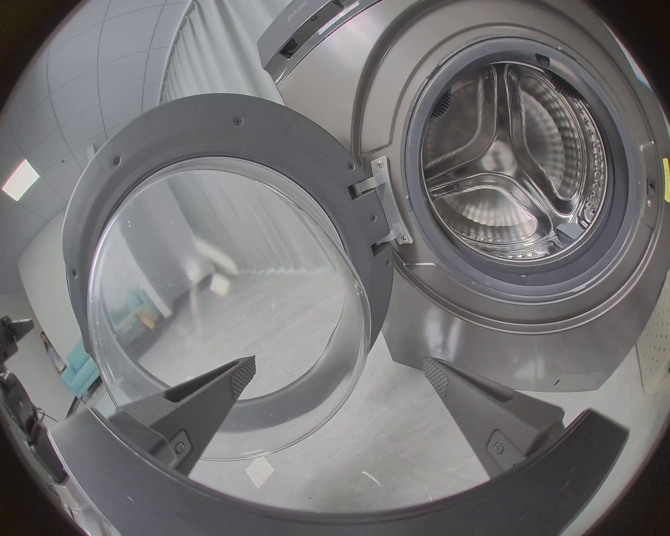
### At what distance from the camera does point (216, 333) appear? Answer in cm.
109.8cm.

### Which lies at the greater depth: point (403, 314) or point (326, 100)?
Point (403, 314).

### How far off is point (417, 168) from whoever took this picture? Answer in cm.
17.7cm.

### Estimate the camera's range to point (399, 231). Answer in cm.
21.8cm.

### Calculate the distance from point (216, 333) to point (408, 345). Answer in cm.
127.0cm.

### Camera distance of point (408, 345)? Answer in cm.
37.7cm.

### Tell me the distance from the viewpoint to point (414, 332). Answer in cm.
33.0cm.

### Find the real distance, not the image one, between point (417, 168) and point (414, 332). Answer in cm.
29.1cm.

